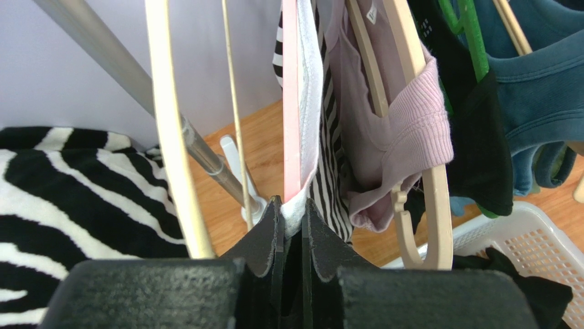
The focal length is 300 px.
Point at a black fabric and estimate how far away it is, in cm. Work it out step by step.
Position in the image: (479, 170)
Opposite edges: (449, 27), (488, 211)
Span in pixels = √((488 - 449)² + (211 - 27)²) = 188 px
True span ≈ 13.8 cm
Distance from the camera = focal length × true span / span in pixels = 300 × 13.8 / 188 = 22.0 cm
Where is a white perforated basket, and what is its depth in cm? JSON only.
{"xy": [524, 234], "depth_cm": 45.4}
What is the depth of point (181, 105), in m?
0.59
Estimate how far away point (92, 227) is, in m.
0.42
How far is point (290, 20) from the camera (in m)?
0.14
